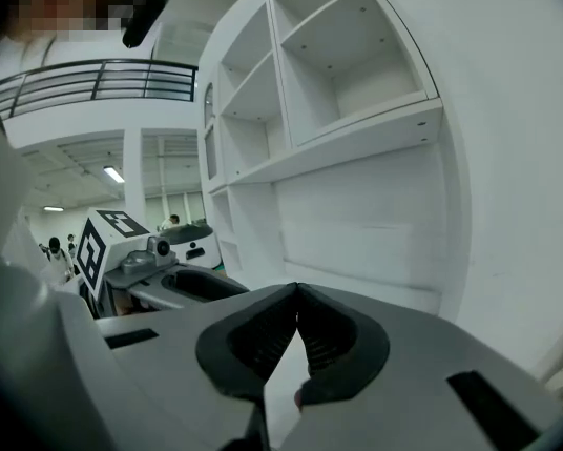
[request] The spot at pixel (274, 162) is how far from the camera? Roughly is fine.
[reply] about 37 cm
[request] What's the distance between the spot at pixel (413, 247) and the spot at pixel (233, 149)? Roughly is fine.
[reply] about 74 cm
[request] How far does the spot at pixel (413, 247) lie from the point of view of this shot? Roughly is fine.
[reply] about 36 cm
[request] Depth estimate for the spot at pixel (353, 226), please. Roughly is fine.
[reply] about 50 cm
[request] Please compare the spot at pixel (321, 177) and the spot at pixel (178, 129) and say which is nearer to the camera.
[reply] the spot at pixel (321, 177)
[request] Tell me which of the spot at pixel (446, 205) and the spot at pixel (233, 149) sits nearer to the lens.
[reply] the spot at pixel (446, 205)
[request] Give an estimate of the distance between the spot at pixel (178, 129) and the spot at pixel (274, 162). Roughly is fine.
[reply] about 224 cm
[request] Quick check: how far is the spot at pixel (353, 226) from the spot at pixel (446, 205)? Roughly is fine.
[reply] about 29 cm
